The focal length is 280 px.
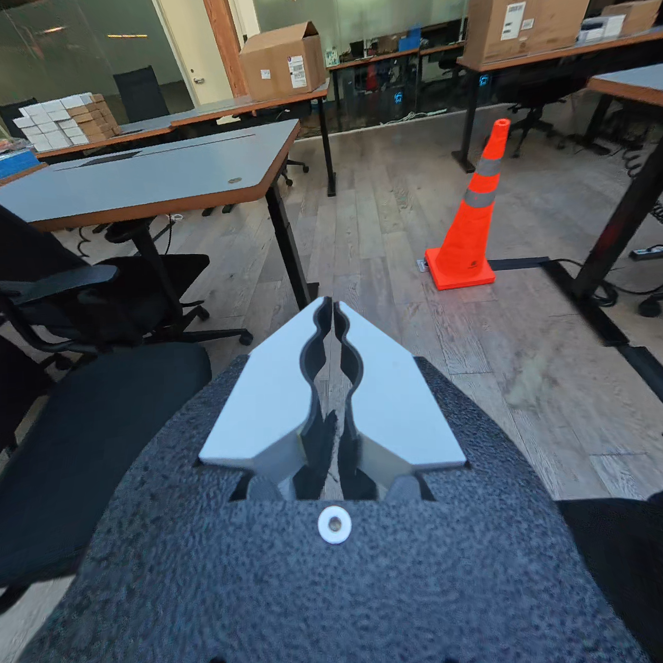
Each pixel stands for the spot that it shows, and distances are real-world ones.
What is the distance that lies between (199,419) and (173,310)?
1.01 metres

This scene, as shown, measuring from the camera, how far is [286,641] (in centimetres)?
3.8

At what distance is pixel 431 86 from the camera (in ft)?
12.92

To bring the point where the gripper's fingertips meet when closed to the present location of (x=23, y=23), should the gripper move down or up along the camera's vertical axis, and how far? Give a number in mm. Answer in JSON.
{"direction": "up", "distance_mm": 3833}

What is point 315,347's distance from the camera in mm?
101

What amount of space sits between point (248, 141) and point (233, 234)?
144.4cm

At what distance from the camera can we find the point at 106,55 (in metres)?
3.66

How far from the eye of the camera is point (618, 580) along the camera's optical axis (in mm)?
364

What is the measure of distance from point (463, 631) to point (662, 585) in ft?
1.84

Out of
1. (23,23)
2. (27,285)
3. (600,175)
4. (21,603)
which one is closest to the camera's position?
(27,285)

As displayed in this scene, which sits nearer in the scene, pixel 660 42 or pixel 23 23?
pixel 660 42

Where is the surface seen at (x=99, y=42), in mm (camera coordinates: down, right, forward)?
(-3716, -2991, 3583)

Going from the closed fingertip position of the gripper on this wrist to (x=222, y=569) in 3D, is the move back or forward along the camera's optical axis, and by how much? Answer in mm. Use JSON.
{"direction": "back", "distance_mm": 108}

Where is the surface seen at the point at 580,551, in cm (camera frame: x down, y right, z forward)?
(32.2, 36.5, 40.7)

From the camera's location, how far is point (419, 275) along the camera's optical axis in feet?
5.25

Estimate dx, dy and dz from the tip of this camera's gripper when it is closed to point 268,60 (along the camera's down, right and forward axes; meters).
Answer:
(-1.802, -0.423, 1.714)

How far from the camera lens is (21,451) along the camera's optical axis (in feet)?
2.08

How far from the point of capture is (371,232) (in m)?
2.01

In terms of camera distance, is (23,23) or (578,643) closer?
(578,643)

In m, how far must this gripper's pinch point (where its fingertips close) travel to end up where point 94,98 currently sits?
3.21

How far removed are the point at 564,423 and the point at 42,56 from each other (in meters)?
6.67

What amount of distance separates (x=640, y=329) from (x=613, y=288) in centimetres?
23.5

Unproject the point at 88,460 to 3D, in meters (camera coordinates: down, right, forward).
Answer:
(0.274, -0.515, 0.590)

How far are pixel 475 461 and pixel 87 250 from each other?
3427 mm

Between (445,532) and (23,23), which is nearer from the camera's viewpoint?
(445,532)

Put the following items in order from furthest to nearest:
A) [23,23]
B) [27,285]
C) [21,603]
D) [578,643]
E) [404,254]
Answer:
[23,23]
[404,254]
[21,603]
[27,285]
[578,643]

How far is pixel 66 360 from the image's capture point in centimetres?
148.4
